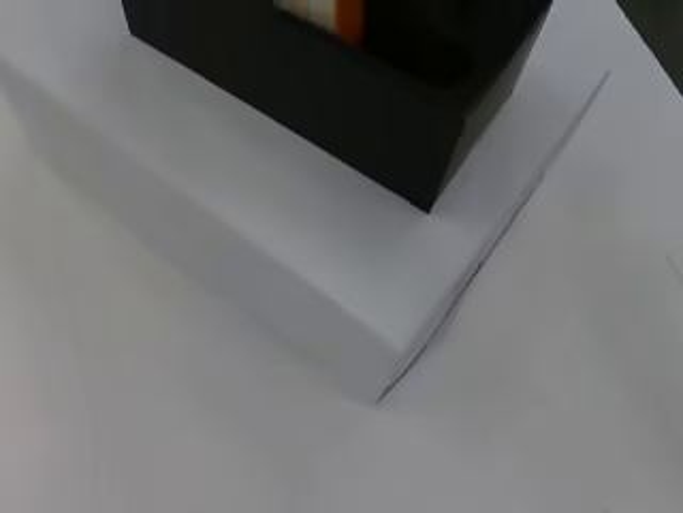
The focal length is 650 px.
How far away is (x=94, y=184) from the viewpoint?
41.3cm

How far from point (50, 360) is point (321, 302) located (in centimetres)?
18.7

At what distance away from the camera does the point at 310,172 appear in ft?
1.094

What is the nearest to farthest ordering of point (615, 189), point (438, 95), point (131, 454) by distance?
point (438, 95)
point (131, 454)
point (615, 189)

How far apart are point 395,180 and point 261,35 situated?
0.305ft

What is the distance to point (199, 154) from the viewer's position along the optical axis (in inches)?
13.17

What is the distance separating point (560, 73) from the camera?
37.8 centimetres

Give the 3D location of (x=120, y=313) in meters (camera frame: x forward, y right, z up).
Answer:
(0.412, -0.142, -0.036)

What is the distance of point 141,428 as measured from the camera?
15.05 inches

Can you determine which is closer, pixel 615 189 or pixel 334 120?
pixel 334 120

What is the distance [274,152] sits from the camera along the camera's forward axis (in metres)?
0.337

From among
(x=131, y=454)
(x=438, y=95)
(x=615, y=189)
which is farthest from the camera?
(x=615, y=189)

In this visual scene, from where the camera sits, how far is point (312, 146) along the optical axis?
0.339 m

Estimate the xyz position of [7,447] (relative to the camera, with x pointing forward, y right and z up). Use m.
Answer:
(0.371, -0.192, -0.109)

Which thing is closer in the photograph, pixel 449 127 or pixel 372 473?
pixel 449 127

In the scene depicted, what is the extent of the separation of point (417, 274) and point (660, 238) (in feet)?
0.809

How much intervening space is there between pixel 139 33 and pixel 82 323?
0.588ft

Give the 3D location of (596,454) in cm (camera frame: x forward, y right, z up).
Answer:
(39.8, 15.3, -12.1)

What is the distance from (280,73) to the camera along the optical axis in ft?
1.018

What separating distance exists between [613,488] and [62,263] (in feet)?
1.213

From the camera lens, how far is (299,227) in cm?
32.0

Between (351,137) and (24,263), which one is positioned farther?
(24,263)

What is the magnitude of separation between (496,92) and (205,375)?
0.775ft
